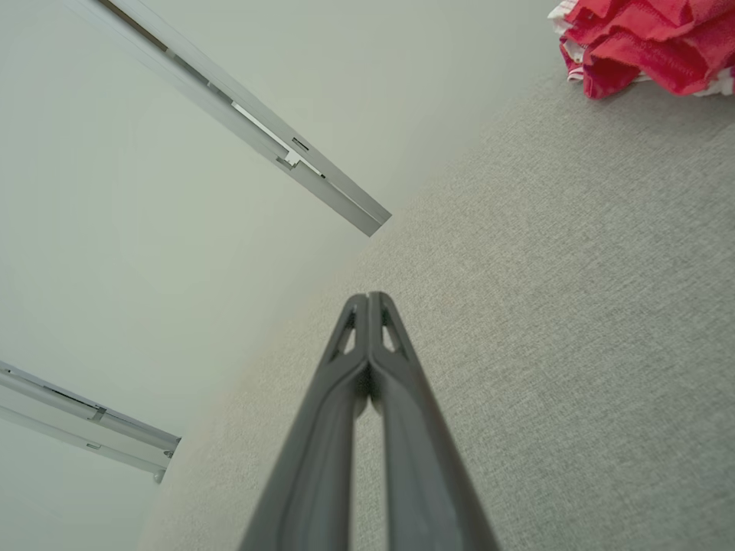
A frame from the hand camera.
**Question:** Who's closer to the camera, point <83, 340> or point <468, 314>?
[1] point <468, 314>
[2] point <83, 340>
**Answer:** 1

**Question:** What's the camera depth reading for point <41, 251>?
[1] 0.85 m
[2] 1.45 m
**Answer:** 1

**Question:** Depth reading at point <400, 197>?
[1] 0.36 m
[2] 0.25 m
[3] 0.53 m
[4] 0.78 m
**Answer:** 4

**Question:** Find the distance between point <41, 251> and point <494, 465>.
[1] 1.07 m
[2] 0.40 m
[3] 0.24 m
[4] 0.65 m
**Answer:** 1

